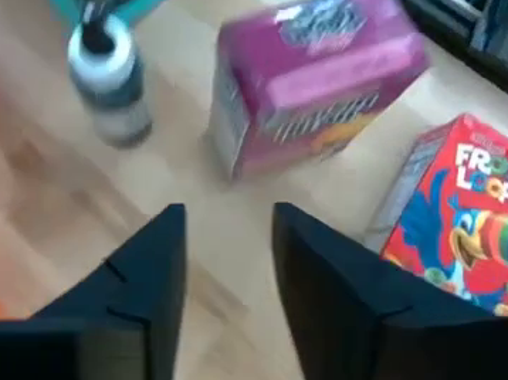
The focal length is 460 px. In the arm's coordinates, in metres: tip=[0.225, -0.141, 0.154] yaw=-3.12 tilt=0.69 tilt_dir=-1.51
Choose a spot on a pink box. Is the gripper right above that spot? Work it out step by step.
Pink box: pixel (319, 65)
Where the gripper would land: (222, 274)
Offset right in the picture ≈ 0.034 m
Offset up in the picture ≈ 0.064 m
Picture right, in the arm's axes = (cos(yaw), sin(yaw)) = (cos(-3.12), sin(-3.12)) = (-1.000, -0.022)
Picture up, in the arm's axes = (-sin(yaw), cos(yaw)) = (0.022, -1.000)
Move = offset right × picture right + offset up × picture up = 0.034 × (-1.000, -0.022) + 0.064 × (0.022, -1.000) = (-0.033, -0.065) m
New position = tip + move = (0.225, -0.141) + (-0.033, -0.065) = (0.192, -0.206) m
Distance to move = √((-0.033)² + (-0.065)²) = 0.073 m
Lined up (within 0.02 m)? 0.073 ≥ 0.02, so no
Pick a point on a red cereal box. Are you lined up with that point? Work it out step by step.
Red cereal box: pixel (474, 203)
Where the gripper would land: (222, 274)
Offset right in the picture ≈ 0.132 m
Offset up in the picture ≈ 0.032 m
Picture right, in the arm's axes = (cos(yaw), sin(yaw)) = (cos(-3.12), sin(-3.12)) = (-1.000, -0.022)
Picture up, in the arm's axes = (-sin(yaw), cos(yaw)) = (0.022, -1.000)
Move = offset right × picture right + offset up × picture up = 0.132 × (-1.000, -0.022) + 0.032 × (0.022, -1.000) = (-0.131, -0.035) m
New position = tip + move = (0.225, -0.141) + (-0.131, -0.035) = (0.094, -0.176) m
Distance to move = √((-0.131)² + (-0.035)²) = 0.136 m
Lined up (within 0.02 m)? 0.136 ≥ 0.02, so no
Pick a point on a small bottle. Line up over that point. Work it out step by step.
Small bottle: pixel (109, 81)
Where the gripper would land: (222, 274)
Offset right in the picture ≈ -0.049 m
Offset up in the picture ≈ 0.076 m
Picture right, in the arm's axes = (cos(yaw), sin(yaw)) = (cos(-3.12), sin(-3.12)) = (-1.000, -0.022)
Picture up, in the arm's axes = (-sin(yaw), cos(yaw)) = (0.022, -1.000)
Move = offset right × picture right + offset up × picture up = -0.049 × (-1.000, -0.022) + 0.076 × (0.022, -1.000) = (0.051, -0.075) m
New position = tip + move = (0.225, -0.141) + (0.051, -0.075) = (0.276, -0.216) m
Distance to move = √(0.051² + (-0.075)²) = 0.091 m
Already lined up (within 0.02 m)? 0.091 ≥ 0.02, so no
